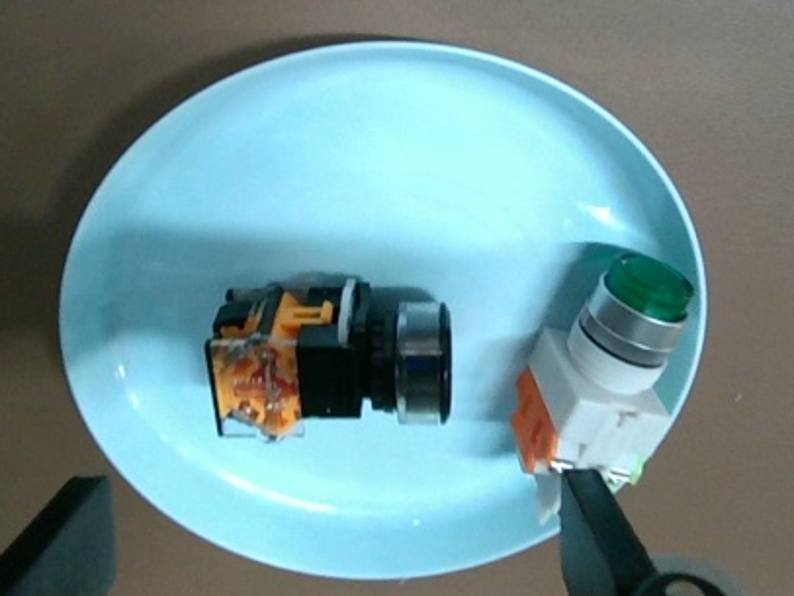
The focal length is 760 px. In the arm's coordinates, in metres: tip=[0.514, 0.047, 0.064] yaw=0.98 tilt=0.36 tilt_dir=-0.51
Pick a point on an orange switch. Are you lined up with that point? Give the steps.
Orange switch: pixel (331, 362)
Where the gripper would land: (345, 363)
Offset right in the image ≈ -0.004 m
Offset up in the image ≈ 0.000 m
Image right, in the arm's axes = (cos(yaw), sin(yaw)) = (cos(0.98), sin(0.98)) = (0.557, 0.830)
Image up, in the arm's axes = (-sin(yaw), cos(yaw)) = (-0.830, 0.557)
Move = offset right × image right + offset up × image up = -0.004 × (0.557, 0.830) + 0.000 × (-0.830, 0.557) = (-0.002, -0.003) m
Target = tip + move = (0.514, 0.047) + (-0.002, -0.003) = (0.512, 0.044) m
Length of the move = √((-0.002)² + (-0.003)²) = 0.004 m
Lined up (within 0.02 m)? 0.004 < 0.02, so yes
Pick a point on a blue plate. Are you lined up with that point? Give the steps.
Blue plate: pixel (345, 157)
Where the gripper would land: (345, 363)
Offset right in the image ≈ 0.002 m
Offset up in the image ≈ 0.047 m
Image right, in the arm's axes = (cos(yaw), sin(yaw)) = (cos(0.98), sin(0.98)) = (0.557, 0.830)
Image up, in the arm's axes = (-sin(yaw), cos(yaw)) = (-0.830, 0.557)
Move = offset right × image right + offset up × image up = 0.002 × (0.557, 0.830) + 0.047 × (-0.830, 0.557) = (-0.038, 0.028) m
Target = tip + move = (0.514, 0.047) + (-0.038, 0.028) = (0.476, 0.075) m
Length of the move = √((-0.038)² + 0.028²) = 0.047 m
Lined up (within 0.02 m)? 0.047 ≥ 0.02, so no
